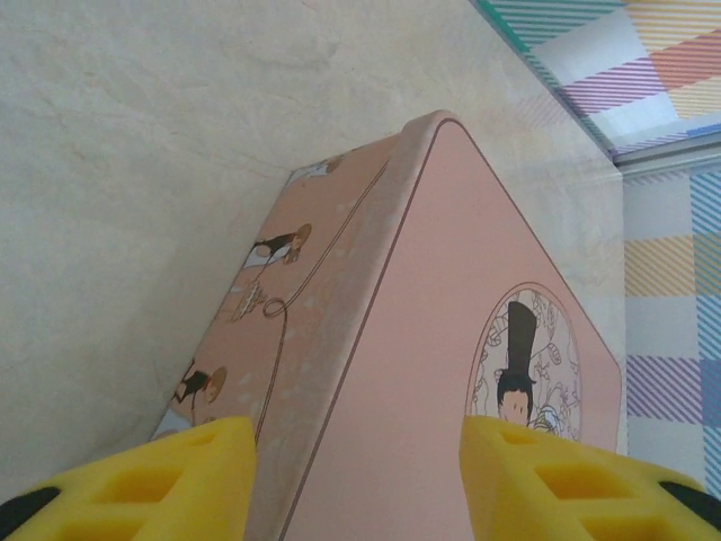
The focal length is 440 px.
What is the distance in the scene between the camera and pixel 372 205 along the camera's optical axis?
0.479ft

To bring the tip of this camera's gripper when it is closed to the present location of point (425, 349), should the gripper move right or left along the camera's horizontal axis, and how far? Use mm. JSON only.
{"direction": "right", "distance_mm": 22}

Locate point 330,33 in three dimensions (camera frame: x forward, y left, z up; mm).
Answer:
(240, 13, 130)

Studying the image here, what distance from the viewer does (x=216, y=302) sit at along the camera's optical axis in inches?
7.23

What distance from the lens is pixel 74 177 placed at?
0.149 meters

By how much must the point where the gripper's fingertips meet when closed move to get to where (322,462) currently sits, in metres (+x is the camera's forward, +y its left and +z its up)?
(0.016, 0.009, -0.012)

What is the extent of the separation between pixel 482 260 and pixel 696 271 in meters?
0.628

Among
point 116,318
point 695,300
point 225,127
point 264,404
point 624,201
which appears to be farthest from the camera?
point 624,201

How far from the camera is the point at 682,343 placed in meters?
0.618

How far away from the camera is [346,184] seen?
17.2 cm

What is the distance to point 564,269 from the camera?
0.465 metres

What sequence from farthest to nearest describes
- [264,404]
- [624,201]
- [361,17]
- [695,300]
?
[624,201]
[695,300]
[361,17]
[264,404]

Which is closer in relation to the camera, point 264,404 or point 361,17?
point 264,404

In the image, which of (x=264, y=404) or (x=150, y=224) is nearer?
(x=264, y=404)

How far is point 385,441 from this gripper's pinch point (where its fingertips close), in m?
0.036

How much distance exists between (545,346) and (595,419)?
0.263ft

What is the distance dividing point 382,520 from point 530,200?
1.167 ft

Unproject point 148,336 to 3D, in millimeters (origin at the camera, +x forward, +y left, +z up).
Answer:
(163, 76, -24)

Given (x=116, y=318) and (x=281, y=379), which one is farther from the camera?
(x=116, y=318)

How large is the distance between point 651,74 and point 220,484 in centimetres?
60.6

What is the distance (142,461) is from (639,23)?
53.3cm

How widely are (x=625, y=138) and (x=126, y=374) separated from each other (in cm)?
71.2

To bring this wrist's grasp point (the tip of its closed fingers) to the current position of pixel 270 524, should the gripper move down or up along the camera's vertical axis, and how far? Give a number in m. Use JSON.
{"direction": "down", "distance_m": 0.023}

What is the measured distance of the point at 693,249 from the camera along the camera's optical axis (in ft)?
2.058

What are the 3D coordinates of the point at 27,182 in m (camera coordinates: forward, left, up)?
(0.140, 0.104, 0.029)

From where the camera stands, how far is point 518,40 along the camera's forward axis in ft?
1.460

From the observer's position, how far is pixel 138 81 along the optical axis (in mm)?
166
